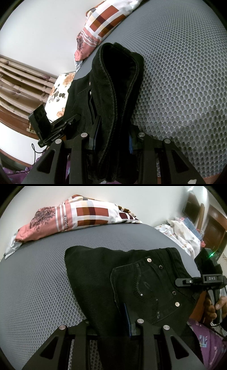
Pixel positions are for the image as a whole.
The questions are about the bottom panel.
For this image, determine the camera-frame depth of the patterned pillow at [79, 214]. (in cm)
27.1
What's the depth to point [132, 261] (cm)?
16.4
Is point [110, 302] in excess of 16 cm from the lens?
no
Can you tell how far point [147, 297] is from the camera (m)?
0.137
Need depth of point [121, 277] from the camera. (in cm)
14.4
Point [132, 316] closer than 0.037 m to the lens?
no
